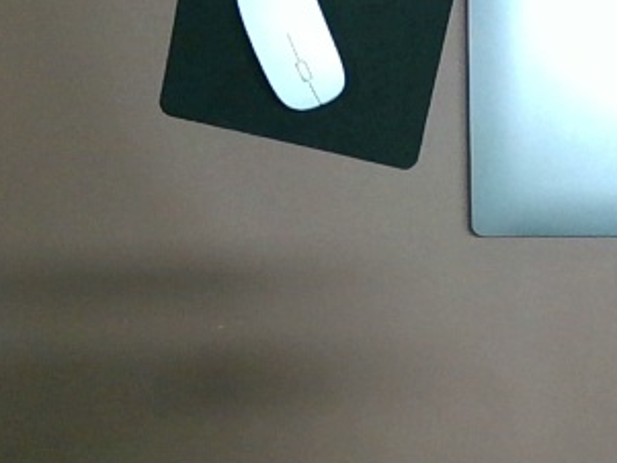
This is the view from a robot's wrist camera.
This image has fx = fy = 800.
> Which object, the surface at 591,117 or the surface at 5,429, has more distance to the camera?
The surface at 5,429 sits farther back.
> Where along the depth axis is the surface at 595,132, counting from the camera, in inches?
Approximately 22.3 in.
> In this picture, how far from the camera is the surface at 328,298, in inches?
Around 25.1 in.
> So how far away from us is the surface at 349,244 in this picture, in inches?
The camera is 24.7 in from the surface at 349,244.
